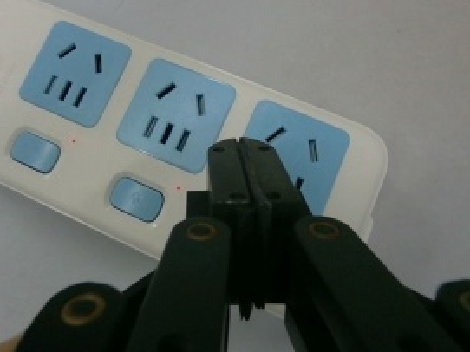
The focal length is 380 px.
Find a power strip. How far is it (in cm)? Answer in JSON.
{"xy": [84, 115], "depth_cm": 13.7}
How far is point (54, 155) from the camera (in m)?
0.136
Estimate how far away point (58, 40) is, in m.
0.144
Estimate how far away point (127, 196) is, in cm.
13.1
